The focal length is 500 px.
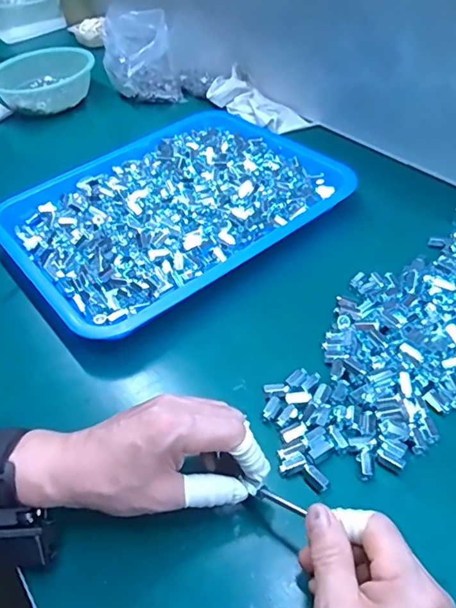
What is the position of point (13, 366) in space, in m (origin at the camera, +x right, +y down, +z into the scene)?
(-0.213, 0.062, 0.488)

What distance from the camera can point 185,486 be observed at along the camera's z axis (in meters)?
0.342

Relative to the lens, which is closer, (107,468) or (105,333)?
(107,468)

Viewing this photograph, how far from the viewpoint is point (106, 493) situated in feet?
1.068

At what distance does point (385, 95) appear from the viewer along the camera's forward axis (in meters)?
0.672

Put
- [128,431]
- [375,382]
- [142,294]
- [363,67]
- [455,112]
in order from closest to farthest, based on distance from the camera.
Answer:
1. [128,431]
2. [375,382]
3. [142,294]
4. [455,112]
5. [363,67]

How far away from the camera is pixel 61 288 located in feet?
1.739

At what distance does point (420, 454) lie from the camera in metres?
0.399

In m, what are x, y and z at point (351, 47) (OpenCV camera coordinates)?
(0.164, -0.342, 0.679)

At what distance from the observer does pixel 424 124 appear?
25.23 inches

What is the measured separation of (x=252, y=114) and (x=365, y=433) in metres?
0.540

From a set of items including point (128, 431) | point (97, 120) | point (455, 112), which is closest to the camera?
point (128, 431)

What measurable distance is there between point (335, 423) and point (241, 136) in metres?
0.428

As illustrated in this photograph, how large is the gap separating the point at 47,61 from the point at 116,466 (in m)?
0.877

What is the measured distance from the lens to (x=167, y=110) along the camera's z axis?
0.867 metres

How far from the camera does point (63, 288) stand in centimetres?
53.0

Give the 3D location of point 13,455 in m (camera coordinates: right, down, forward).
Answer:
(-0.146, 0.103, 0.333)

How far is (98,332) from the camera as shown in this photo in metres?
0.469

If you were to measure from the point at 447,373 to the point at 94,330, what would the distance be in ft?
1.036

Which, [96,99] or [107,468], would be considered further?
[96,99]

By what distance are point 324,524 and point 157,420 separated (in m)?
0.122

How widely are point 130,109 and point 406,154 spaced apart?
50.4 cm

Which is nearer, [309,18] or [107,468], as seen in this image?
[107,468]
